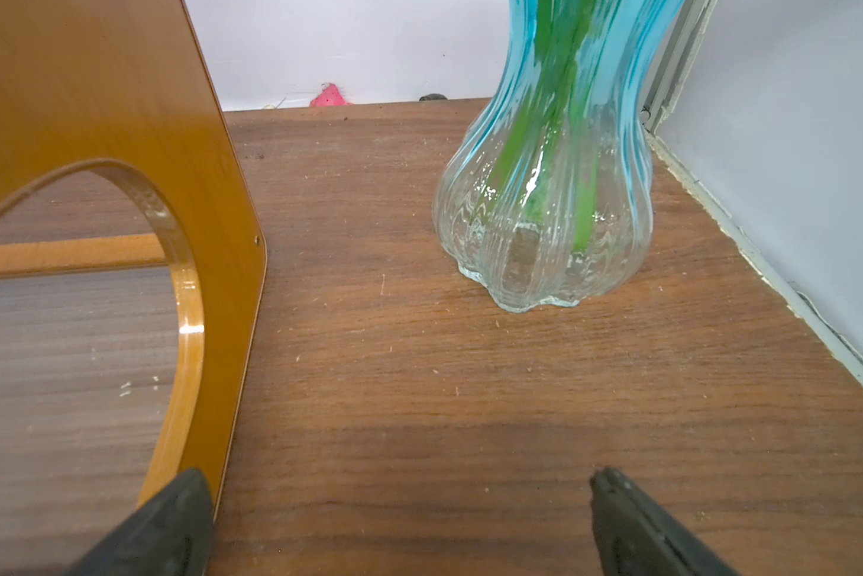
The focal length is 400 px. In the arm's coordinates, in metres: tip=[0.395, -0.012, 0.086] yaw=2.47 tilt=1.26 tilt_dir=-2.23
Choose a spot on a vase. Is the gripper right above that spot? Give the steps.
Vase: pixel (545, 219)
Where the gripper would land: (406, 570)
Offset right in the picture ≈ 0.069 m
Offset up in the picture ≈ 0.121 m
Picture right, in the arm's axes = (cos(yaw), sin(yaw)) = (cos(2.47), sin(2.47)) = (-0.783, 0.622)
Picture up, in the arm's axes = (-sin(yaw), cos(yaw)) = (-0.622, -0.783)
Move = offset right × picture right + offset up × picture up = 0.069 × (-0.783, 0.622) + 0.121 × (-0.622, -0.783) = (-0.129, -0.052) m
Goal = tip + move = (0.395, -0.012) + (-0.129, -0.052) = (0.266, -0.064) m
Distance to move = √((-0.129)² + (-0.052)²) = 0.139 m
Lined up (within 0.02 m)? 0.139 ≥ 0.02, so no
